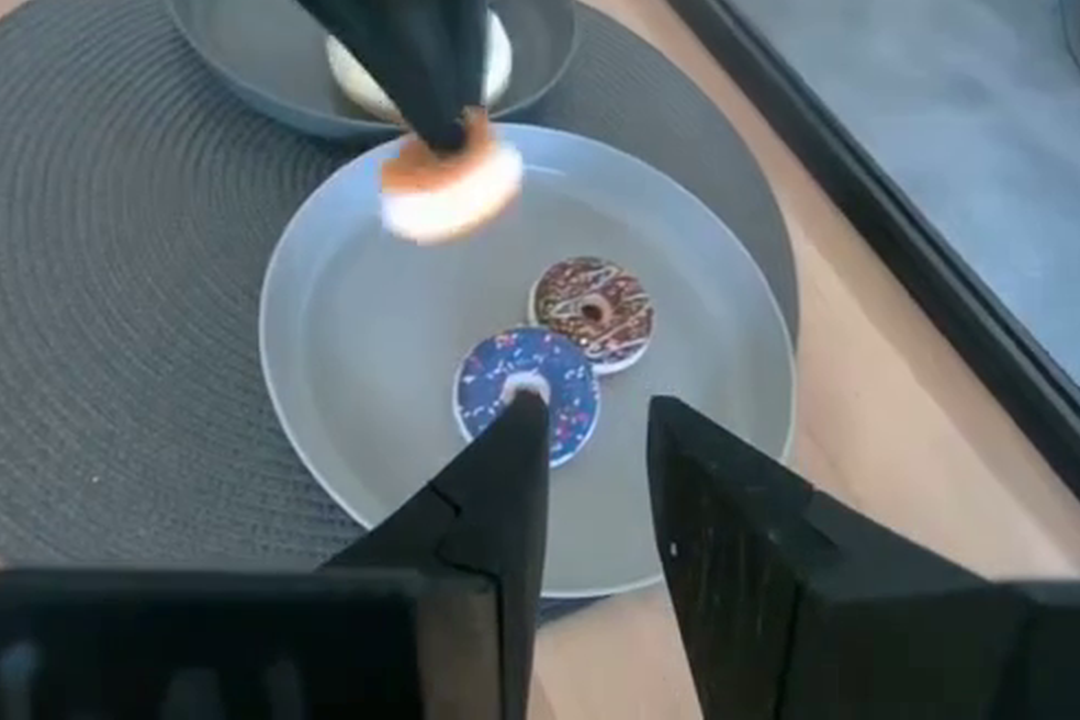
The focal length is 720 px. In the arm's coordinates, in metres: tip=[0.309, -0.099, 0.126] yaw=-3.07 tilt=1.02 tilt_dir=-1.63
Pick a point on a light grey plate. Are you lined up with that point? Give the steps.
Light grey plate: at (378, 306)
Where the gripper would land if lowered vertically: (465, 644)
Offset right in the image: about -0.040 m
Offset up in the image: about 0.113 m
Image right, in the arm's axes = (cos(yaw), sin(yaw)) = (cos(-3.07), sin(-3.07)) = (-0.997, -0.072)
Image up, in the arm's axes = (-sin(yaw), cos(yaw)) = (0.072, -0.997)
Move = offset right * image right + offset up * image up = -0.040 * (-0.997, -0.072) + 0.113 * (0.072, -0.997) = (0.048, -0.110) m
Target = tip + move = (0.309, -0.099) + (0.048, -0.110) = (0.357, -0.209) m
Distance to move = sqrt(0.048^2 + (-0.110)^2) = 0.120 m
Lined up (within 0.02 m)? 0.120 >= 0.02, so no
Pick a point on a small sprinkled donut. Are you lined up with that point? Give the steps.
Small sprinkled donut: at (530, 358)
Where the gripper would land if lowered vertically: (465, 644)
Offset right in the image: about 0.013 m
Offset up in the image: about 0.086 m
Image right, in the arm's axes = (cos(yaw), sin(yaw)) = (cos(-3.07), sin(-3.07)) = (-0.997, -0.072)
Image up, in the arm's axes = (-sin(yaw), cos(yaw)) = (0.072, -0.997)
Move = offset right * image right + offset up * image up = 0.013 * (-0.997, -0.072) + 0.086 * (0.072, -0.997) = (-0.007, -0.087) m
Target = tip + move = (0.309, -0.099) + (-0.007, -0.087) = (0.302, -0.186) m
Distance to move = sqrt((-0.007)^2 + (-0.087)^2) = 0.087 m
Lined up (within 0.02 m)? 0.087 >= 0.02, so no
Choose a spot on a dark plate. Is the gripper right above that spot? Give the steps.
Dark plate: at (255, 38)
Where the gripper would land if lowered vertically: (465, 644)
Offset right in the image: about -0.114 m
Offset up in the image: about 0.250 m
Image right, in the arm's axes = (cos(yaw), sin(yaw)) = (cos(-3.07), sin(-3.07)) = (-0.997, -0.072)
Image up, in the arm's axes = (-sin(yaw), cos(yaw)) = (0.072, -0.997)
Move = offset right * image right + offset up * image up = -0.114 * (-0.997, -0.072) + 0.250 * (0.072, -0.997) = (0.132, -0.241) m
Target = tip + move = (0.309, -0.099) + (0.132, -0.241) = (0.441, -0.340) m
Distance to move = sqrt(0.132^2 + (-0.241)^2) = 0.275 m
Lined up (within 0.02 m)? 0.275 >= 0.02, so no
